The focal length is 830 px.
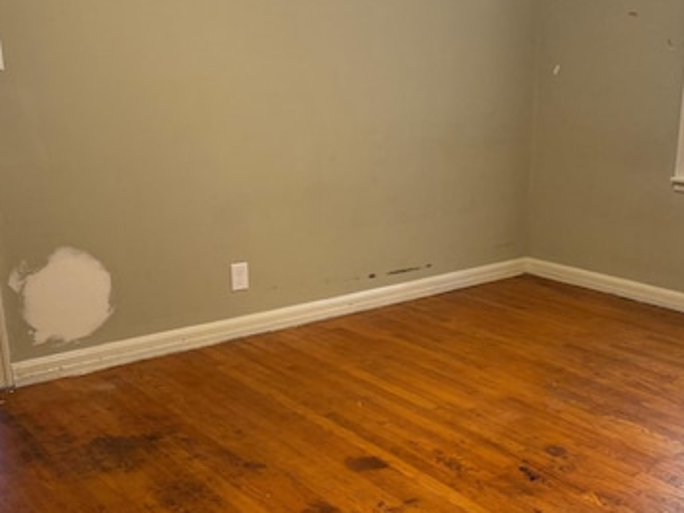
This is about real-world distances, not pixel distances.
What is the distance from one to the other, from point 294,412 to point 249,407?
0.18 m

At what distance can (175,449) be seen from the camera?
2.76 meters

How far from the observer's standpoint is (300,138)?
12.9 feet

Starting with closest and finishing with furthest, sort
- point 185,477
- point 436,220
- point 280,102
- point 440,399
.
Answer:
point 185,477 → point 440,399 → point 280,102 → point 436,220

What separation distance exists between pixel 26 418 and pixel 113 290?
0.67 metres

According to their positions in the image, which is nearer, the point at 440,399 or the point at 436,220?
the point at 440,399

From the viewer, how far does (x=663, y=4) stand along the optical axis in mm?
3997

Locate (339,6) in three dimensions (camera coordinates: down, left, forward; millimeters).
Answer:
(-1144, 4, 3935)

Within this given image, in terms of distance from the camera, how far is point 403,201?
4352 mm

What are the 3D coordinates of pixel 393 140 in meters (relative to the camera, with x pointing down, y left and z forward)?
(-0.58, -0.27, 4.25)

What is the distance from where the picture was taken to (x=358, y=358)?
11.7 feet

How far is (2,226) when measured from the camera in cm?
324

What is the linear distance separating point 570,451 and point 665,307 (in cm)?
181

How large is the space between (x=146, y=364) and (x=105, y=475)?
97 cm

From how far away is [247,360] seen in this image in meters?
3.58

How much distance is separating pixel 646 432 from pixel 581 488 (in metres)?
0.51

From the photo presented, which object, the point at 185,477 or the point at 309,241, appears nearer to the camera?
the point at 185,477

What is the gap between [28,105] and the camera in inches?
127

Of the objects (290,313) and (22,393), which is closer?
(22,393)

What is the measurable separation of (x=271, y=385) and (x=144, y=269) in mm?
761

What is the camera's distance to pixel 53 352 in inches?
135

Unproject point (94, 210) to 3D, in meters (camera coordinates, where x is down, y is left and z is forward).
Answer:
(-0.17, 0.97, 3.43)

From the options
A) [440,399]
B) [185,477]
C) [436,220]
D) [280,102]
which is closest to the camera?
[185,477]
